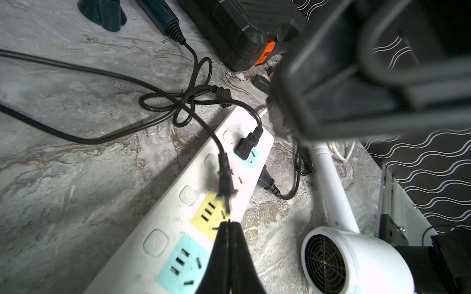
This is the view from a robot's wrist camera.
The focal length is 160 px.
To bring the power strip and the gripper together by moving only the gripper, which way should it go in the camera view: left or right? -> left
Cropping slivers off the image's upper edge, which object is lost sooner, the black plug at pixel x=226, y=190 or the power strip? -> the black plug
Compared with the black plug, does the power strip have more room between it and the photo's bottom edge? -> no
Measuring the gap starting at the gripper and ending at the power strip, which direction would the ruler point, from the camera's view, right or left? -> left
